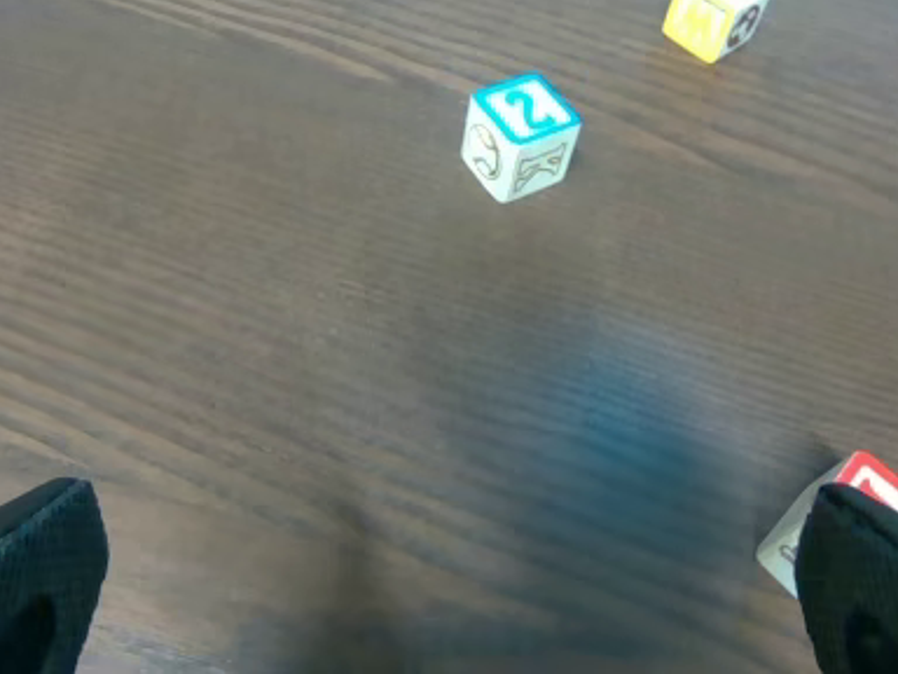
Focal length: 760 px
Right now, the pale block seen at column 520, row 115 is 19 centimetres from the gripper tips.
